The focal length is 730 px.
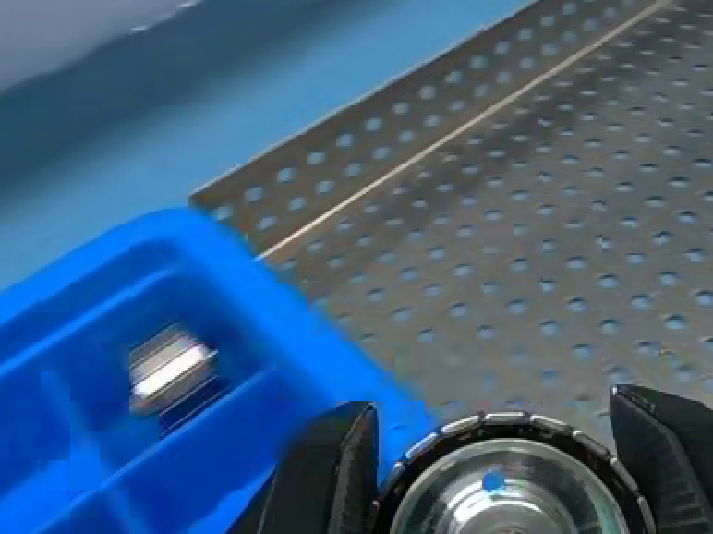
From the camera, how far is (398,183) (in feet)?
1.132

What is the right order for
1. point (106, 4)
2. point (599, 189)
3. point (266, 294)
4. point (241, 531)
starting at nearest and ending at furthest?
point (241, 531), point (266, 294), point (599, 189), point (106, 4)

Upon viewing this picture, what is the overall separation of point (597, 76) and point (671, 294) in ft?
0.508

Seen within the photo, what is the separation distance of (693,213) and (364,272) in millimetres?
138

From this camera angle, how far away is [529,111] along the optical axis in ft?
1.196

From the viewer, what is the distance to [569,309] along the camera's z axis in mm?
270

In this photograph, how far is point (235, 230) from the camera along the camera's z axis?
1.074 ft

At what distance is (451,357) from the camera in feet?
0.863

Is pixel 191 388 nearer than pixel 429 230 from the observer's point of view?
Yes

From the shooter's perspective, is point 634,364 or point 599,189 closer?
point 634,364

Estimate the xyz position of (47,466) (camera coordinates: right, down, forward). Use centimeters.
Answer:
(-10.2, 6.7, 24.9)

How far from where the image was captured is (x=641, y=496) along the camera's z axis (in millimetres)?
78

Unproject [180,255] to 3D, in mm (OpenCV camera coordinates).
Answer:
(-58, -3, 252)

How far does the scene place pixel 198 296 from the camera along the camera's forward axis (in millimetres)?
249

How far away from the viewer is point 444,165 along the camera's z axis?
1.141 feet

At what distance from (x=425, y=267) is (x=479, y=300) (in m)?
0.030

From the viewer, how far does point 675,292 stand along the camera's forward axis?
264 millimetres

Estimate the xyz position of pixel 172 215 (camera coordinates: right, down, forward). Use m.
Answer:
(-0.063, -0.018, 0.264)

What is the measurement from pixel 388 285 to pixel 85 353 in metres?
0.115

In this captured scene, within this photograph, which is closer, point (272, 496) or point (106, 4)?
point (272, 496)

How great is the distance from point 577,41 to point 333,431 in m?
0.346

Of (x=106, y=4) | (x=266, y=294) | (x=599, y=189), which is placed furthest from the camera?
(x=106, y=4)

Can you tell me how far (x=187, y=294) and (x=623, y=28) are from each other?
0.283 m
